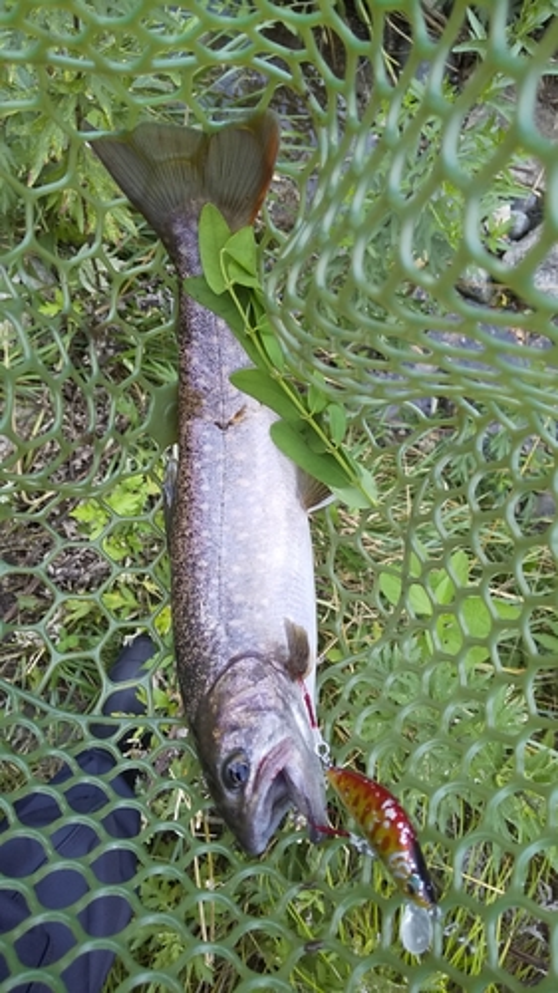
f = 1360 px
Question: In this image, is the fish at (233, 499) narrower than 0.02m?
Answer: no

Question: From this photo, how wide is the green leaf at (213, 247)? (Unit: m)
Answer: 0.011

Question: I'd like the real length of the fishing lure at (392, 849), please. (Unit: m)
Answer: 0.063

